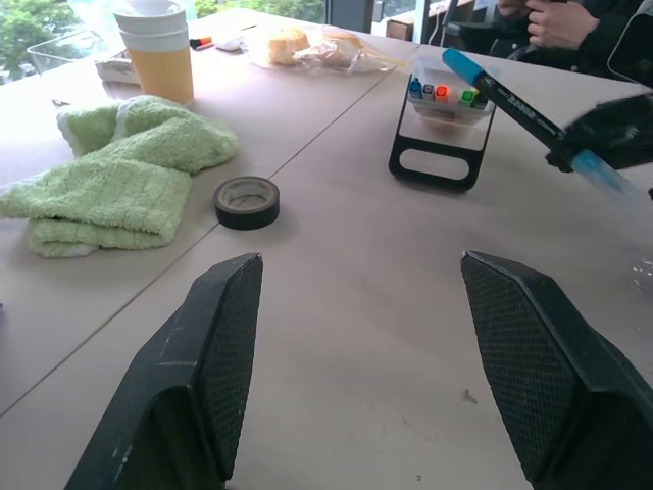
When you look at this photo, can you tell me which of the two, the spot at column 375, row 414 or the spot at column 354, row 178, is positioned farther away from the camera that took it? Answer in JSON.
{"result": "spot at column 354, row 178"}
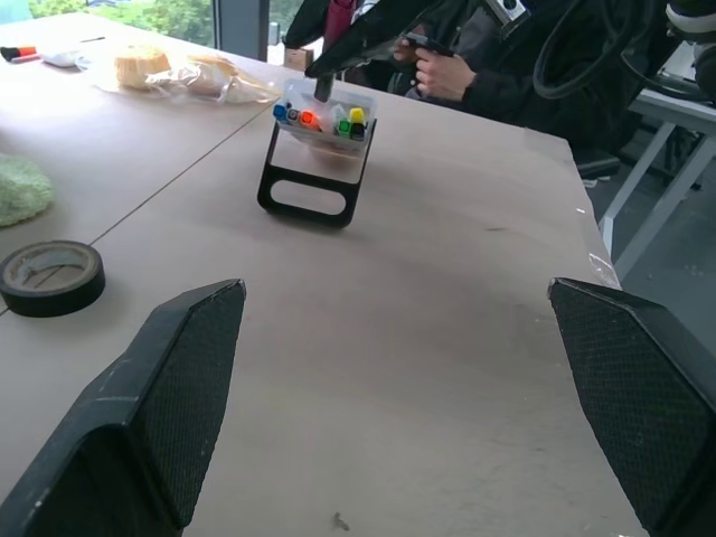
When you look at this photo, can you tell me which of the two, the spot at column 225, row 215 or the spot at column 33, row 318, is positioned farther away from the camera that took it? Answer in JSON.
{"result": "spot at column 225, row 215"}
